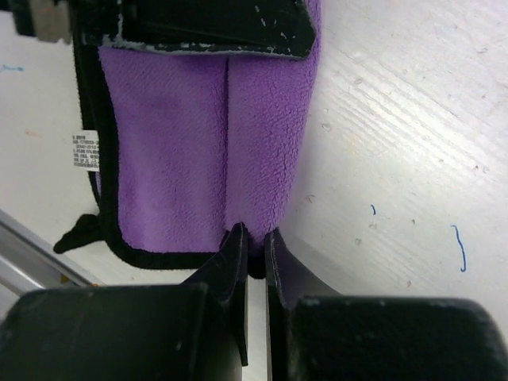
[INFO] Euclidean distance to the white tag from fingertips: 106 mm.
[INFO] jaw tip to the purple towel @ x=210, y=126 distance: 55 mm.
